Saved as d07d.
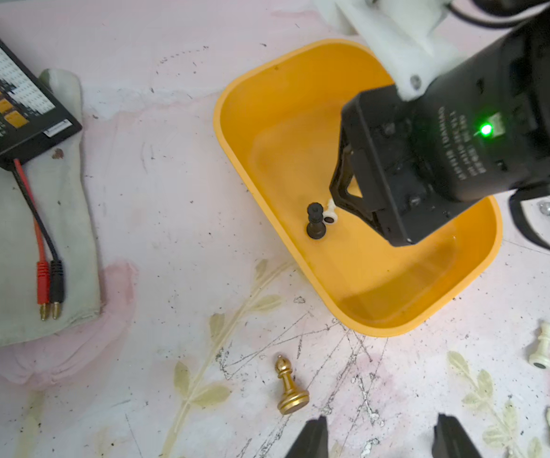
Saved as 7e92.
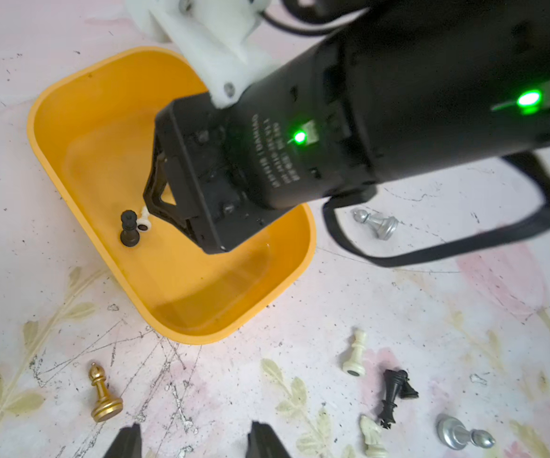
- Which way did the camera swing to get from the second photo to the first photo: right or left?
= left
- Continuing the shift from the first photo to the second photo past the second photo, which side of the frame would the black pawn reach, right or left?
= left
